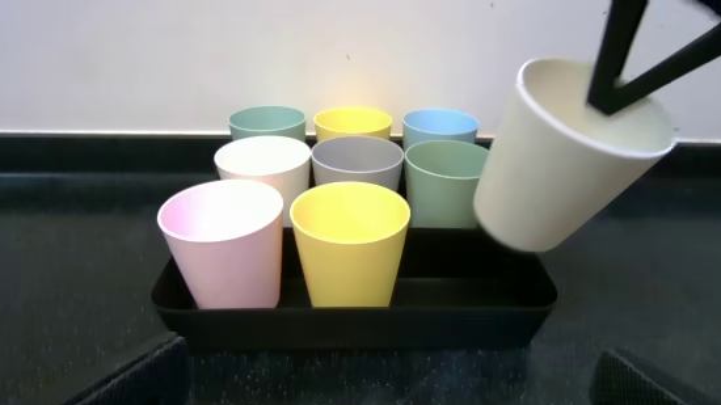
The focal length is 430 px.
the pink cup at <218, 220> span across = 6.6 centimetres
nearest pick (the pale green cup at <446, 163>, the pink cup at <218, 220>) = the pink cup
spatial distance the grey cup at <353, 157> to the pink cup at <218, 220> = 13.6 centimetres
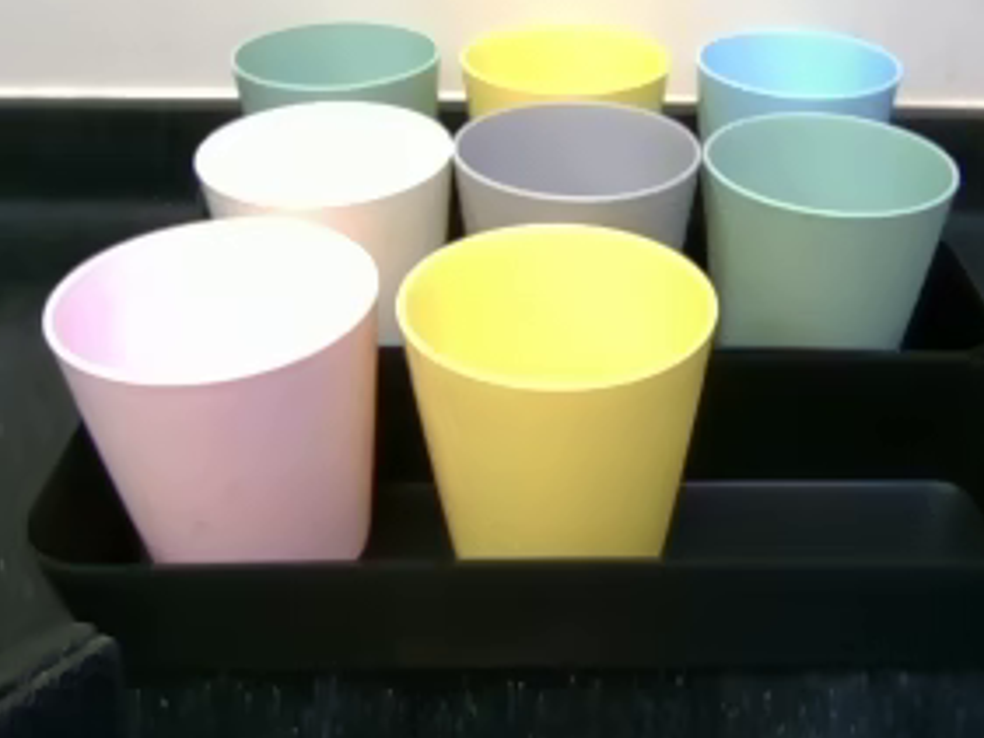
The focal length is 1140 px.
the pale green cup at <796, 169> span across = 6.4 centimetres
nearest pick (the pink cup at <204, 320>, the pale green cup at <796, 169>) = the pink cup
spatial distance the pale green cup at <796, 169> to the black tray at <891, 529> = 11.9 centimetres
